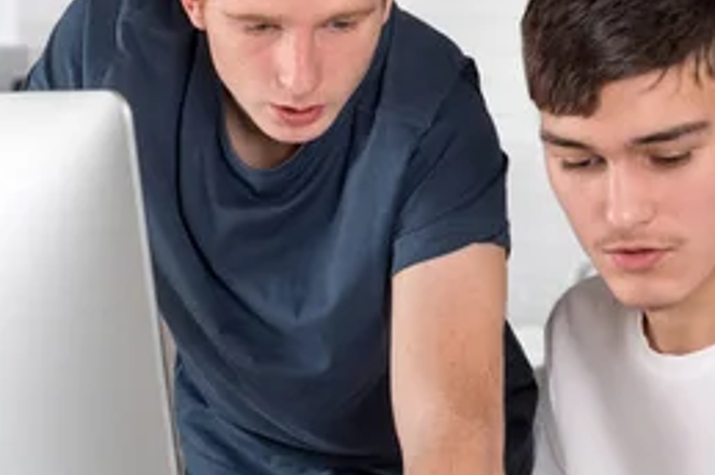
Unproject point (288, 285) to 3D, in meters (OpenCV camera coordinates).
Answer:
(-0.05, 0.04, 1.63)

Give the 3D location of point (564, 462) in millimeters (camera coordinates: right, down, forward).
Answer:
(139, 151, 1488)

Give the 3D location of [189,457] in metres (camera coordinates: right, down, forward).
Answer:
(-0.14, 0.19, 1.87)

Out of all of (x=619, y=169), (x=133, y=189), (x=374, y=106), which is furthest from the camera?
(x=374, y=106)

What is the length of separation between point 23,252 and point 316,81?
0.40m

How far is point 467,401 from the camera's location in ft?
4.67

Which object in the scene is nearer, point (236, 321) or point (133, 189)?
point (133, 189)

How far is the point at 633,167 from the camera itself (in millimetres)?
1324

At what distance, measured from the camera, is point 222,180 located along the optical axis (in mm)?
1611

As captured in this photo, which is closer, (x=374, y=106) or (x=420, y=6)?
(x=374, y=106)

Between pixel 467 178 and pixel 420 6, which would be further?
pixel 420 6

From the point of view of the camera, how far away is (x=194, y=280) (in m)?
1.65

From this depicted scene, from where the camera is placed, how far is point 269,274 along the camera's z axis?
5.35 ft

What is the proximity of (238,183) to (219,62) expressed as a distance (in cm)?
16

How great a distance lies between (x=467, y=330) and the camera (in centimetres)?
146

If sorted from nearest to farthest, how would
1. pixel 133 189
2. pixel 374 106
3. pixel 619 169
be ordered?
pixel 133 189 < pixel 619 169 < pixel 374 106

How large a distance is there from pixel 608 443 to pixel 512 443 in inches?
14.2

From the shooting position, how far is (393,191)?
153cm

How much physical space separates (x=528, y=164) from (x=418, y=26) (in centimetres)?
256

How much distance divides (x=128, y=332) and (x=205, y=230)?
610mm

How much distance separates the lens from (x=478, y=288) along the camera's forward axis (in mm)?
1484

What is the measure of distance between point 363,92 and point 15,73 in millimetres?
3506

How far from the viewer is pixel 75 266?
3.39 ft
